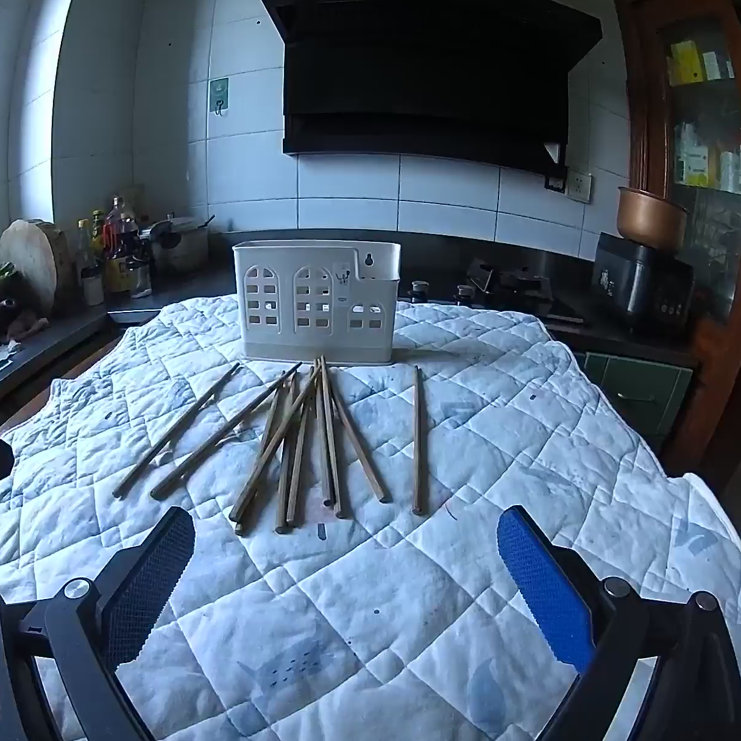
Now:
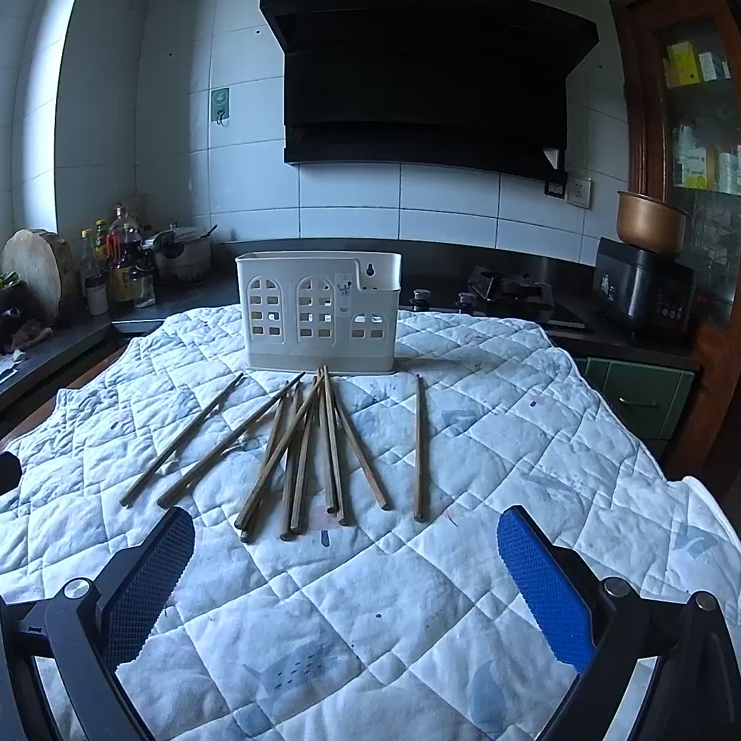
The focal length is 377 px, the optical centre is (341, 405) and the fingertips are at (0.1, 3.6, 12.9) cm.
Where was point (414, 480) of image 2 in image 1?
[412, 472]
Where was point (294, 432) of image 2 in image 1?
[290, 423]
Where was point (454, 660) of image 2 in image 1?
[453, 658]
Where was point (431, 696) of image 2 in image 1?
[429, 695]
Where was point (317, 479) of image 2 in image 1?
[314, 471]
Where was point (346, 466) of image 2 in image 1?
[343, 458]
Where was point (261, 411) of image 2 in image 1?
[257, 401]
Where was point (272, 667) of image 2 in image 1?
[266, 665]
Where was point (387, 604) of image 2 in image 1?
[385, 599]
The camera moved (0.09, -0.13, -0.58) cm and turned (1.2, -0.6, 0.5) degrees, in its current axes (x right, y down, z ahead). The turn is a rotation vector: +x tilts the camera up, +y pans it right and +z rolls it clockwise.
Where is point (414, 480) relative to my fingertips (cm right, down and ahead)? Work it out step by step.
Same point in image 1: (412, 472)
Lens distortion: small
Without the rotation = (412, 472) rotated by (-1.2, 0.6, -0.5) degrees = (417, 480)
Disparity in x = 417 - 414 = 3 px, too small to triangulate
Depth: about 29.1 cm
Right of the camera = (x - centre x) * depth / focal length = (414 - 341) * 29.1 / 377 = 5.6 cm
Down from the camera = (y - centre y) * depth / focal length = (480 - 405) * 29.1 / 377 = 5.8 cm
Offset = (right, down, depth) - fingertips = (5.6, 5.8, 29.1) - (0.1, 3.6, 12.9) = (5.5, 2.2, 16.2) cm
Between the fingers? no
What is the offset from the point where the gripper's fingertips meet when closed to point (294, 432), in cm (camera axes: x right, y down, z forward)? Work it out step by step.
Same point in image 1: (290, 423)
Lens distortion: small
Without the rotation = (290, 423) rotated by (-1.2, 0.6, -0.5) degrees = (294, 431)
Disparity in y = 431 - 432 = -1 px, too small to triangulate
Depth: about 33.2 cm
Right of the camera = (x - centre x) * depth / focal length = (294 - 341) * 33.2 / 377 = -4.1 cm
Down from the camera = (y - centre y) * depth / focal length = (432 - 405) * 33.2 / 377 = 2.4 cm
Offset = (right, down, depth) - fingertips = (-4.1, 2.4, 33.2) - (0.1, 3.6, 12.9) = (-4.2, -1.2, 20.3) cm
Between the fingers? no
